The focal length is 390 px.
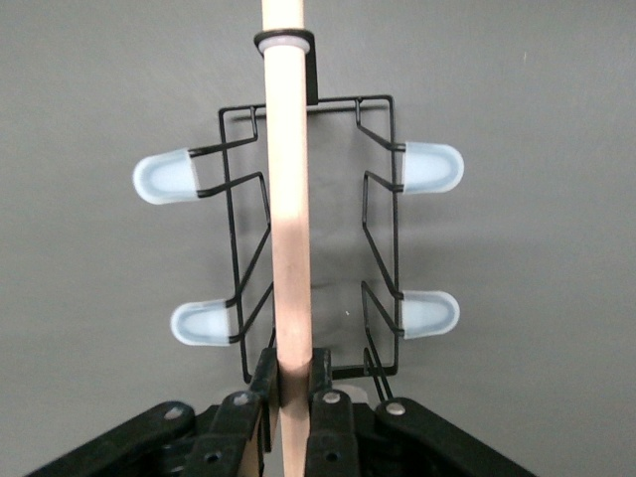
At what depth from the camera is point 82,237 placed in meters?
0.324

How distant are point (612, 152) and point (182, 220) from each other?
0.360 metres

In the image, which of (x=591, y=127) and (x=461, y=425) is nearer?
(x=591, y=127)

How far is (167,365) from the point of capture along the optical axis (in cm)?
34.2

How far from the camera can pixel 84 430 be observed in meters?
0.353

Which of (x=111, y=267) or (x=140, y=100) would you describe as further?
(x=111, y=267)

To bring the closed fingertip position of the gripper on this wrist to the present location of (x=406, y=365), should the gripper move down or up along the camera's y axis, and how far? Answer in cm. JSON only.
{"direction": "down", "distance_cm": 4.7}

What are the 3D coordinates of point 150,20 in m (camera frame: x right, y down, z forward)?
(-0.133, -0.173, 0.297)

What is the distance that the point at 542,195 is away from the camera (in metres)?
0.319

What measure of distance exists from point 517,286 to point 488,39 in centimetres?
20.4

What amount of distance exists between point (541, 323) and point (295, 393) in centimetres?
28.3

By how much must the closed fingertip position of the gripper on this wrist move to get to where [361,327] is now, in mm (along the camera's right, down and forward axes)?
(45, 12, 172)

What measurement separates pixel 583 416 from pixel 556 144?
0.249 metres

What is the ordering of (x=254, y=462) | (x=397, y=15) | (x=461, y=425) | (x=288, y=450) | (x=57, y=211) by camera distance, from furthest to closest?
1. (x=461, y=425)
2. (x=57, y=211)
3. (x=397, y=15)
4. (x=288, y=450)
5. (x=254, y=462)

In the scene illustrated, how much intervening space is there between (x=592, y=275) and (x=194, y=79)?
37.2 centimetres

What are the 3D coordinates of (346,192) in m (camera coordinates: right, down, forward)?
(0.021, -0.042, 0.318)

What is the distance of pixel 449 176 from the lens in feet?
0.507

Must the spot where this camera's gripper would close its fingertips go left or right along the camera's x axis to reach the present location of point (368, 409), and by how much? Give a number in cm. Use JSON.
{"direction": "right", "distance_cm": 2.5}

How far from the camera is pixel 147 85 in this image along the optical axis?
305 mm

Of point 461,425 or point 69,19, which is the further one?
point 461,425

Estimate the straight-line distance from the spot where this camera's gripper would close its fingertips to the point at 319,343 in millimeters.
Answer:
177

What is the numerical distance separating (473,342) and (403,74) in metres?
0.235

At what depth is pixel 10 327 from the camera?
1.105 feet

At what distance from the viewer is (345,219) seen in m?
0.322

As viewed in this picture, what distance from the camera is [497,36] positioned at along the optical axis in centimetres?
29.9

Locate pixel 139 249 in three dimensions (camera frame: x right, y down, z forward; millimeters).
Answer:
(-154, 6, 326)

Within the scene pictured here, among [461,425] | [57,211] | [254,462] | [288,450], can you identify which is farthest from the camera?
[461,425]
